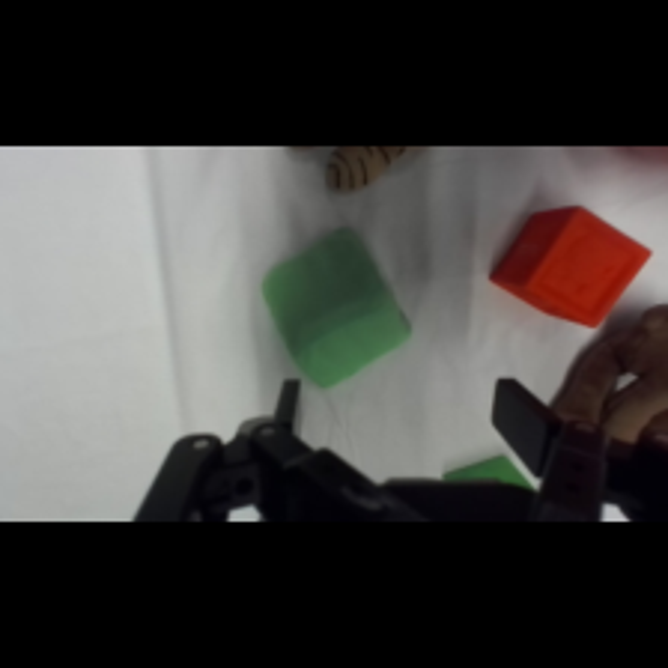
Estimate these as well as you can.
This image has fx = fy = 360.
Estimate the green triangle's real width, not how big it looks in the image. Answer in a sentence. The width of the green triangle is 2.9 inches.
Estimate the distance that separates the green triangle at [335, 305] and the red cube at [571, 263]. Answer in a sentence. The Euclidean distance from the green triangle to the red cube measures 5.8 inches.
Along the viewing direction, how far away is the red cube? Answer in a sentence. Along the camera's viewing axis, the red cube is 8.8 inches out.
